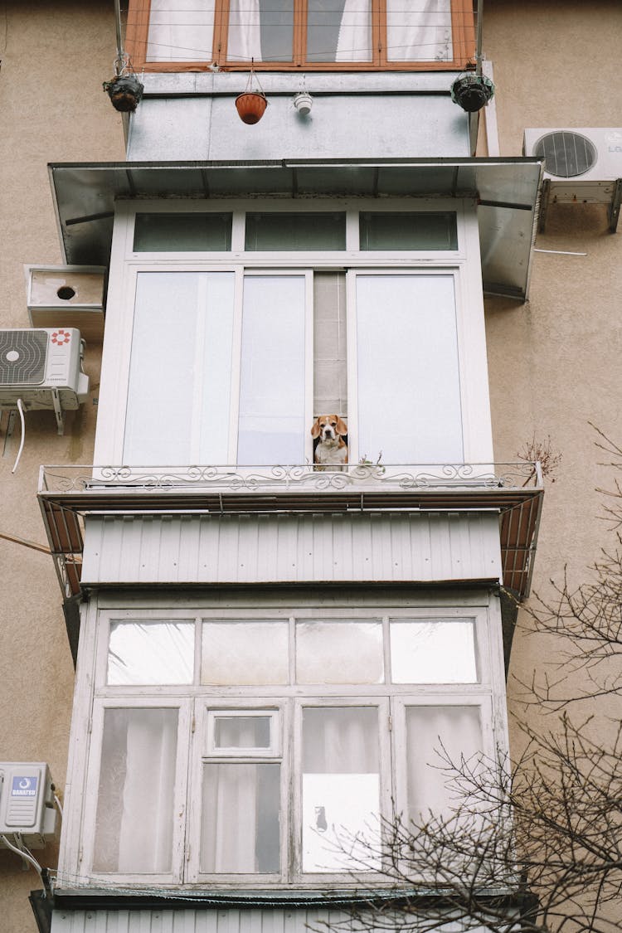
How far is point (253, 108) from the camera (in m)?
12.070
